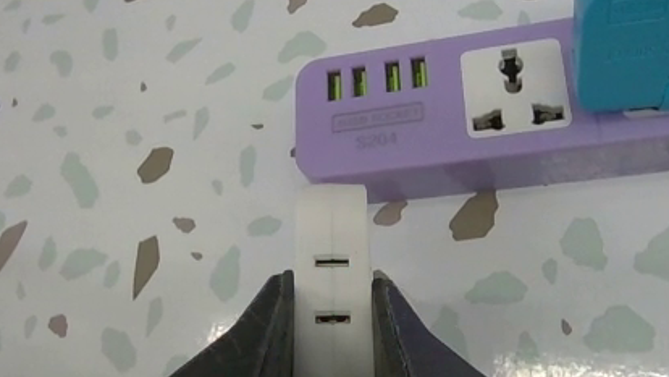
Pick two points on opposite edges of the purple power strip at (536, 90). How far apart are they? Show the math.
Actual size ~ 5.6 cm
Edges: (530, 25), (547, 184)
Size in pixels = sqrt((547 - 530)**2 + (184 - 25)**2) = 160 px
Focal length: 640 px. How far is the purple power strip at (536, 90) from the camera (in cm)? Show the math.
Depth = focal length * actual size / size in pixels = 640 * 5.6 / 160 = 22.4 cm
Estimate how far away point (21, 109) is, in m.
0.310
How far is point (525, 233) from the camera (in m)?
0.228
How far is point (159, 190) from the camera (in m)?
0.274
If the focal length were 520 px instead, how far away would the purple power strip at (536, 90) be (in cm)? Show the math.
Depth = focal length * actual size / size in pixels = 520 * 5.6 / 160 = 18.2 cm
